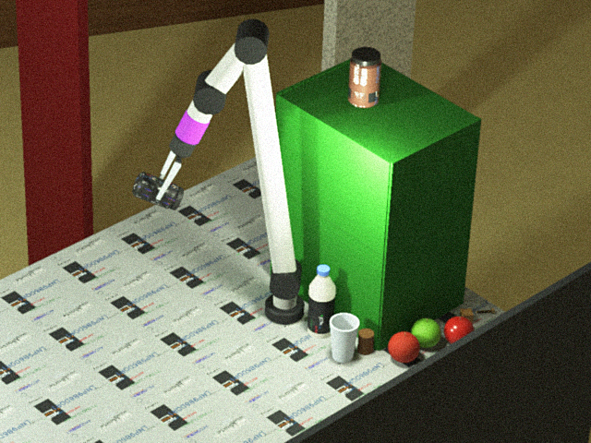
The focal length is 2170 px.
[request] In this picture, how far from the camera is the jar located at [152, 188]? Use m. Format: JSON
[reply] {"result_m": 5.25}
[request] Where along the depth axis is the cylinder located at [365, 341], counting from the camera? Use m. Format: JSON
[reply] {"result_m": 5.33}
[request] Which is the closer of the two, the spot at pixel [204, 268] or the spot at pixel [398, 58]? Format: JSON
[reply] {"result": "spot at pixel [204, 268]"}
[request] Need depth of the bottle located at [320, 304] from the camera. Use m. Format: JSON
[reply] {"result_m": 5.34}
[request] Estimate depth: the spot at pixel [457, 328]. Use m. Format: JSON
[reply] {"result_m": 5.36}
